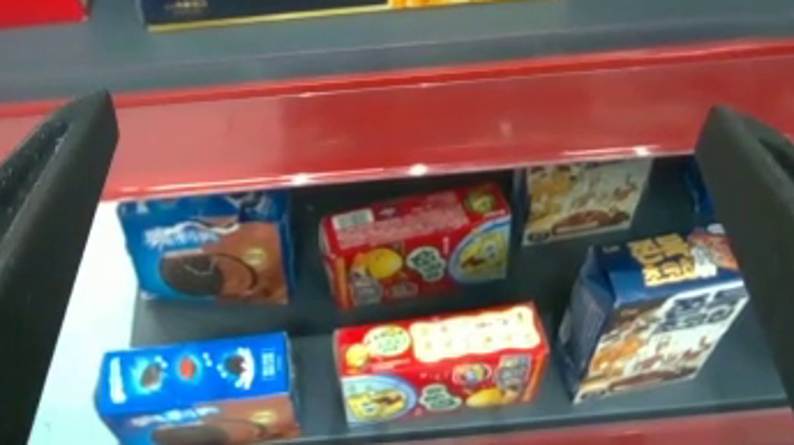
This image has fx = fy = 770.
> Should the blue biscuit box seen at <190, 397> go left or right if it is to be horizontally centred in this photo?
Right
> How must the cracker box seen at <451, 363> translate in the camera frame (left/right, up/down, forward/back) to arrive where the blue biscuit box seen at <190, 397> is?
6.8 inches left, then 0.6 inches down, then 1.2 inches back
